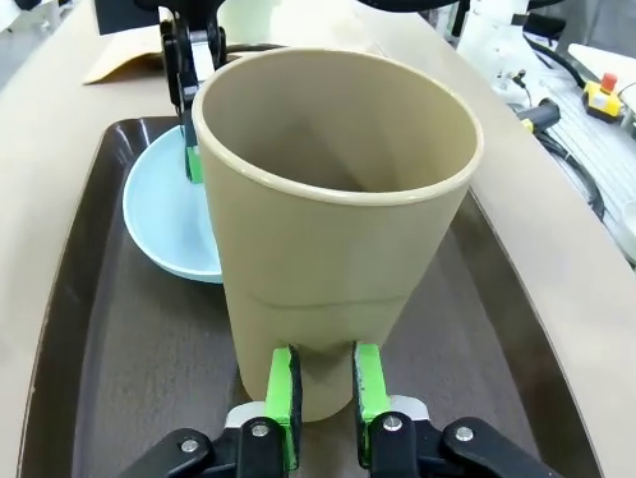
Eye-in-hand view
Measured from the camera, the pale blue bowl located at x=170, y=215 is 10.9in away.
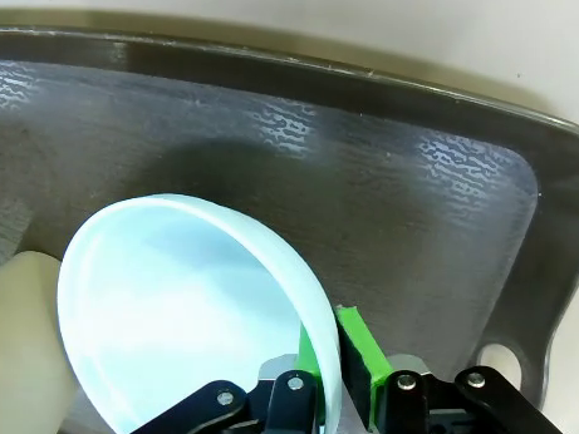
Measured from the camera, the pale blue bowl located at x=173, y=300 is 6.8in away.
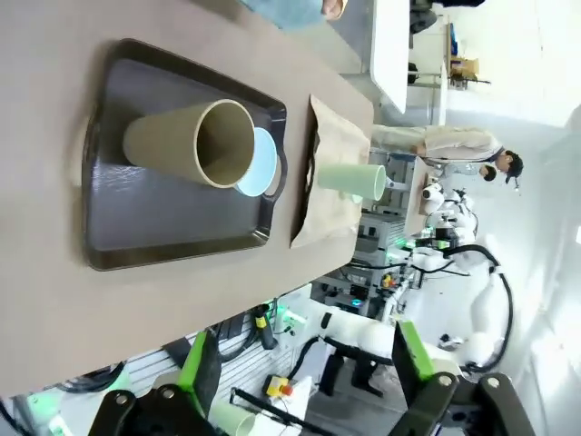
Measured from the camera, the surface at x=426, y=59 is 138.6in away.
